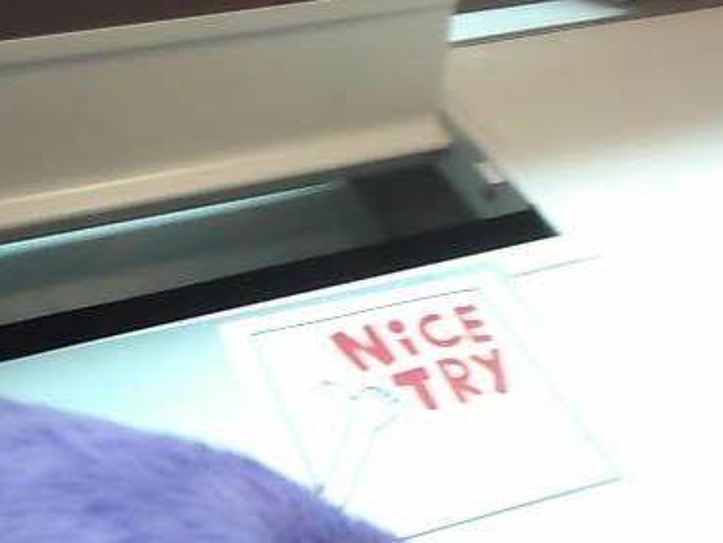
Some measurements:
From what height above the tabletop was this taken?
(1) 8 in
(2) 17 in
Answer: (1)
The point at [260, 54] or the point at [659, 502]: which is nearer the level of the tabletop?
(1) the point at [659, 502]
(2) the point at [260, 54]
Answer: (1)
